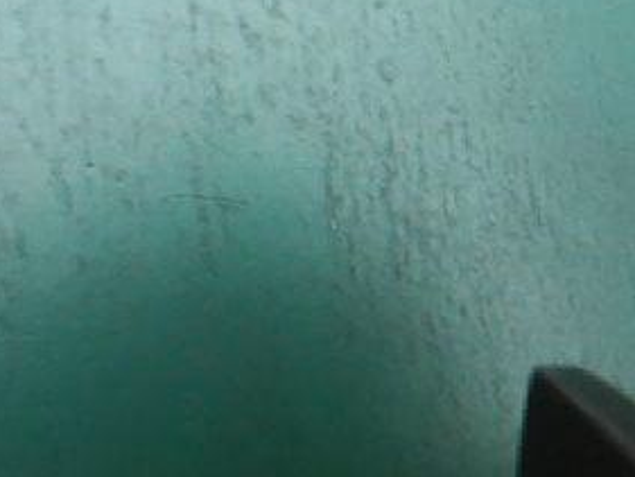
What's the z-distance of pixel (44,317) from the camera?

I'd estimate 0.286m.

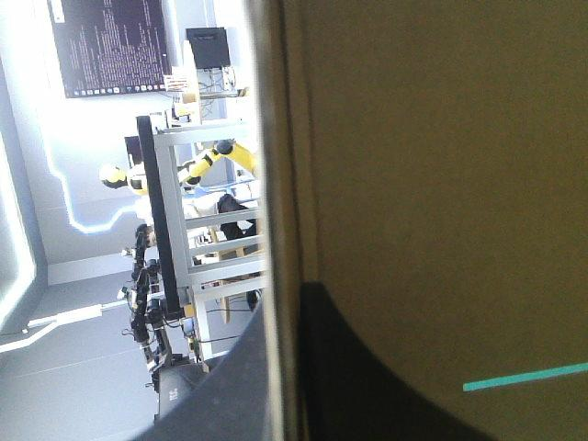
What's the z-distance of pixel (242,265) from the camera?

I'd estimate 1.784m.

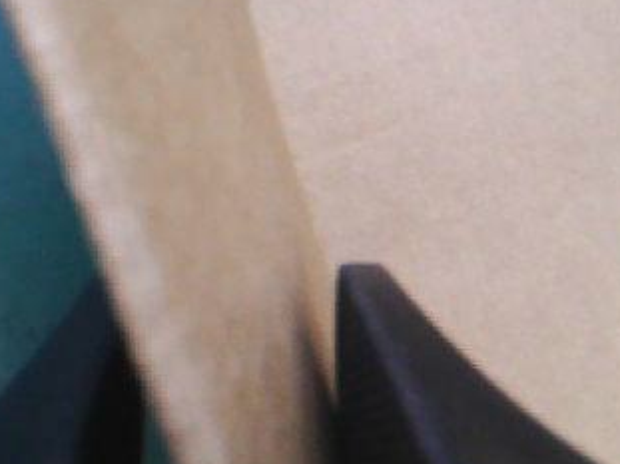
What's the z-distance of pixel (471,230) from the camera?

I'd estimate 0.191m.

